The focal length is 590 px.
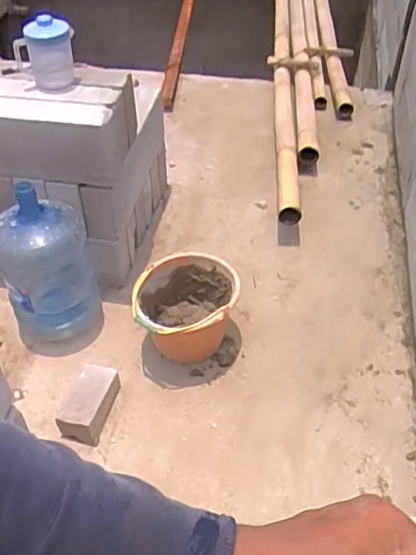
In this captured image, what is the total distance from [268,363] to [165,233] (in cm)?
66.9

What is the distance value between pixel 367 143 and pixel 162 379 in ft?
4.840

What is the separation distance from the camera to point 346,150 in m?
2.559

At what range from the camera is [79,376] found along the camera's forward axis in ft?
5.442

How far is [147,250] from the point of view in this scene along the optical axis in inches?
83.33

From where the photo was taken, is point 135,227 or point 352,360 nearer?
point 352,360

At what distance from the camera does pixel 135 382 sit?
1.695 metres

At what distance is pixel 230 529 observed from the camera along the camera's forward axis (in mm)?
327

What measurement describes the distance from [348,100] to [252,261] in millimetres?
1122

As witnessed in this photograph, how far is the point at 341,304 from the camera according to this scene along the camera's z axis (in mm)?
1934

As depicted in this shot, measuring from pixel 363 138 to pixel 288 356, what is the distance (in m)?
1.239

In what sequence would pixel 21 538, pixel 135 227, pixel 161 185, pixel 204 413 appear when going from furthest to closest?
1. pixel 161 185
2. pixel 135 227
3. pixel 204 413
4. pixel 21 538

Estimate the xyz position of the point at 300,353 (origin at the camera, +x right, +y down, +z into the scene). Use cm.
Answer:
(28.2, 23.1, 180.4)

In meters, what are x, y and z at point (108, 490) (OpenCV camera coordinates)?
(-0.058, 0.125, 0.340)

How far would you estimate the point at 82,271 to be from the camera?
69.65 inches

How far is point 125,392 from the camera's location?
167.8 cm

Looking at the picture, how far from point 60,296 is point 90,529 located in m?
1.413

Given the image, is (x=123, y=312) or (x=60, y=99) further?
(x=123, y=312)

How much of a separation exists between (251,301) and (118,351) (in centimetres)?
46.3

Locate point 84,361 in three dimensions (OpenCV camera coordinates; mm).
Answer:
(-369, 252, 1745)

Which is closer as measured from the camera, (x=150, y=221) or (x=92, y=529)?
(x=92, y=529)

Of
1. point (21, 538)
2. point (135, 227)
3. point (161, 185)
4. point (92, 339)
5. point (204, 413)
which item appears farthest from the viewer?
point (161, 185)

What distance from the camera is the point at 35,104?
65.88 inches
